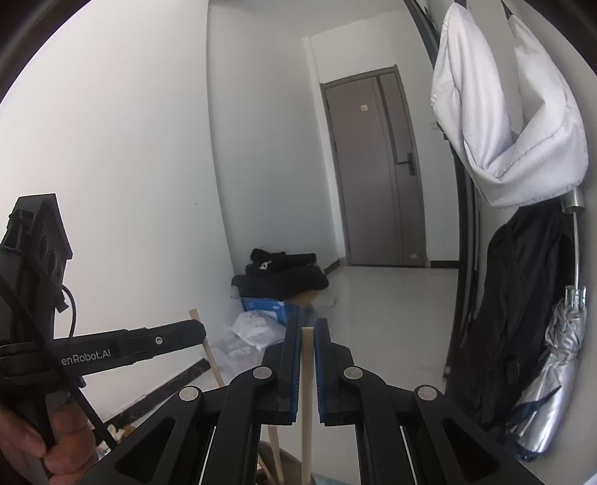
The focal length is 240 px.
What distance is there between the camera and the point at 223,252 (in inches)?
50.06

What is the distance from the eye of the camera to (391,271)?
2161mm

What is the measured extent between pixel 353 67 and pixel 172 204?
7.302 feet

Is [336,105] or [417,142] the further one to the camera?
[336,105]

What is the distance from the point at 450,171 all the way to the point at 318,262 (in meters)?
1.499

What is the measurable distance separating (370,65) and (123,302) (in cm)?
273.1

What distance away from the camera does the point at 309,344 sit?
114 millimetres

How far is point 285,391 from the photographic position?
68 millimetres

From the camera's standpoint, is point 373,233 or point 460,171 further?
point 373,233

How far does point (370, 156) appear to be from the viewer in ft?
7.123

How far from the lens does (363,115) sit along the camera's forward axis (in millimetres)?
2083

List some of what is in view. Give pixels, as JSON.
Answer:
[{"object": "round wooden stick", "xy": [306, 382]}, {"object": "folded silver umbrella", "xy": [554, 374]}]

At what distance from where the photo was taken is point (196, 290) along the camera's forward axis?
1.112m

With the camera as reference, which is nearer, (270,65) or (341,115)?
(270,65)

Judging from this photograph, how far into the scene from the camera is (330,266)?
2.396 m

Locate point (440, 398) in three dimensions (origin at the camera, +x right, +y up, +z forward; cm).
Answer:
(4.8, -5.2, 5.7)

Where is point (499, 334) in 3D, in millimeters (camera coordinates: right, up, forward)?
(225, -98, 182)

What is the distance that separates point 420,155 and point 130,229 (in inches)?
87.86
